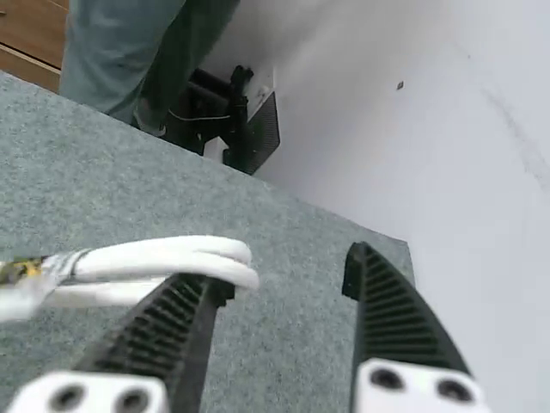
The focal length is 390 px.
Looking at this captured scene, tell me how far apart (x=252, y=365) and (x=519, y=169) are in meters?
0.438

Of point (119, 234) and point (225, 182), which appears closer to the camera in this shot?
point (119, 234)

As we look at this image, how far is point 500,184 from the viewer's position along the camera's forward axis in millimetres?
550

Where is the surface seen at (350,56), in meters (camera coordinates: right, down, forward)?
(0.215, -0.393, 1.045)

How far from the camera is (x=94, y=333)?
317mm

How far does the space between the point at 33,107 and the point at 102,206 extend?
0.448 feet

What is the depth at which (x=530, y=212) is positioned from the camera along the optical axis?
0.499 meters

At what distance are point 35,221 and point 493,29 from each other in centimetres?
71.6

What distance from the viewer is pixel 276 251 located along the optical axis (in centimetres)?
47.1

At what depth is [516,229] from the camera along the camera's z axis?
50.9cm

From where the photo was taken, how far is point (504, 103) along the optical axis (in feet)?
1.918

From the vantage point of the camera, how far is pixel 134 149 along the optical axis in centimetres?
44.9

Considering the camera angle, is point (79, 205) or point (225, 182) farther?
point (225, 182)

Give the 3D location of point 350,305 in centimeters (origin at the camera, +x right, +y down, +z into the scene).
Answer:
(10.0, 12.6, 48.5)

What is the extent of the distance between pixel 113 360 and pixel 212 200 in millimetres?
384

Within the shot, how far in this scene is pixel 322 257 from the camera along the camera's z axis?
0.508 m
